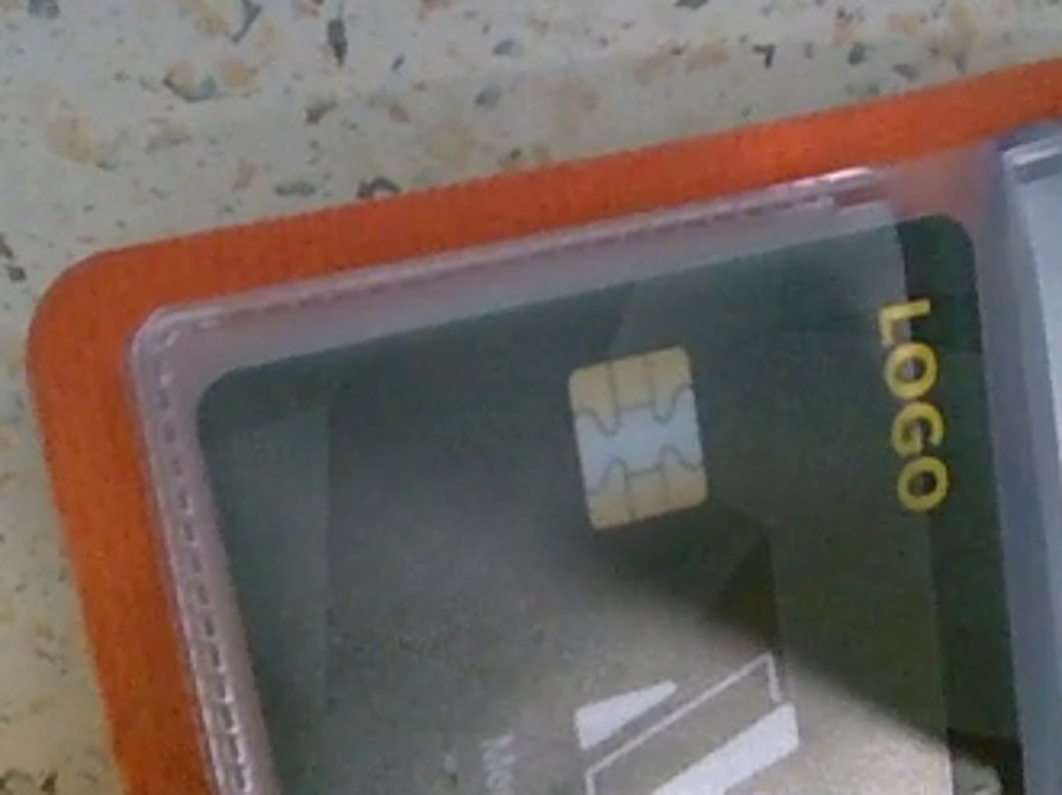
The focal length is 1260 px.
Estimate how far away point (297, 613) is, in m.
0.086
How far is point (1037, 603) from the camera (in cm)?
9.4
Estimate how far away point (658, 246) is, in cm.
8.8
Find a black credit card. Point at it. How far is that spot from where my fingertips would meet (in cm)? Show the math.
Where the fingertips would meet: pixel (473, 787), depth: about 9.3 cm
Black credit card: pixel (596, 571), depth: about 8.9 cm
Forward = object depth - fingertip depth = 8.9 - 9.3 = -0.4 cm
Right of the fingertips: about 0.9 cm
Down from the fingertips: about -1.7 cm
Straight-line distance = sqrt(forward^2 + right^2 + down^2) = sqrt((-0.4)^2 + 0.9^2 + (-1.7)^2) = 2.0 cm
